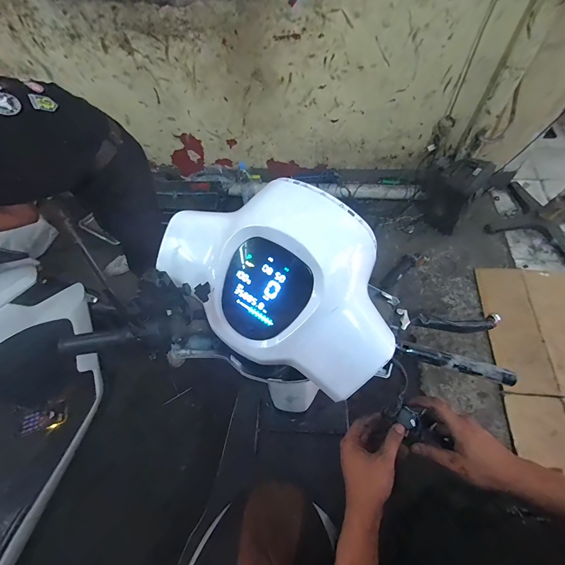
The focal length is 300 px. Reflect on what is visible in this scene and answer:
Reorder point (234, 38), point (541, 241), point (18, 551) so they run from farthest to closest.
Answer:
point (541, 241)
point (234, 38)
point (18, 551)

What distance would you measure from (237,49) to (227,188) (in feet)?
2.28

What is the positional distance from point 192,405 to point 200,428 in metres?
0.11

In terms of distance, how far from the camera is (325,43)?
1251 millimetres

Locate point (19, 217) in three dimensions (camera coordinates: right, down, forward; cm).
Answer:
(-93.2, -22.9, 105.8)

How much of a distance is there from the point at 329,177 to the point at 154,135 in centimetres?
101.8

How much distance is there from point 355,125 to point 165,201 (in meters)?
1.11

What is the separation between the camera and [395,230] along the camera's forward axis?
170.3cm

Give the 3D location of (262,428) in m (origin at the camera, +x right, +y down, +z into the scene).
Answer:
(-0.066, 0.485, 0.991)

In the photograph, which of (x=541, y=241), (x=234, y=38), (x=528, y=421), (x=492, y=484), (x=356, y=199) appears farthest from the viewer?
(x=356, y=199)

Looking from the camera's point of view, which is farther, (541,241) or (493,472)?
(541,241)

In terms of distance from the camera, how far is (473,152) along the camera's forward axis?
1.47 metres

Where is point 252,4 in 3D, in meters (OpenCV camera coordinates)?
(-0.117, -1.082, 1.159)

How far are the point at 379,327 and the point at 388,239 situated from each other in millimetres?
1416

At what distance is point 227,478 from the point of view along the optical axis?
2.899ft

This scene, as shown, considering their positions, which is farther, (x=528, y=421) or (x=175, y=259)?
(x=528, y=421)

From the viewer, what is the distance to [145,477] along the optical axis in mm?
1110

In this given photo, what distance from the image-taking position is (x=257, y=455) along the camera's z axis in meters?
0.94

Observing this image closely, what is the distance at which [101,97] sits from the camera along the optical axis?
59.81 inches

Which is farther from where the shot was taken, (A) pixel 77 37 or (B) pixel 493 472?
(A) pixel 77 37

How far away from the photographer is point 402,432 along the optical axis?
43.1cm

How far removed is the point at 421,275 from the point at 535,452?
2.648 ft

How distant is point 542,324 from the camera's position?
4.065 feet
